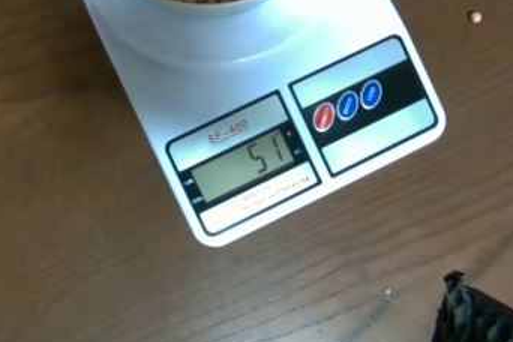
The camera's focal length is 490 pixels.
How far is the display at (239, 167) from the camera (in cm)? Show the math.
Physical size ≈ 5.1 cm
Opposite edges: (199, 187), (286, 145)
Size in the image = √((286 - 199)² + (187 - 145)²) = 97 px
Depth = focal length · physical size / size in the image = 490 · 5.1 / 97 = 25.8 cm
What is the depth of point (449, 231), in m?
0.272
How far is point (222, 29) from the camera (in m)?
0.240
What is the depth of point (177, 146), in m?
0.256
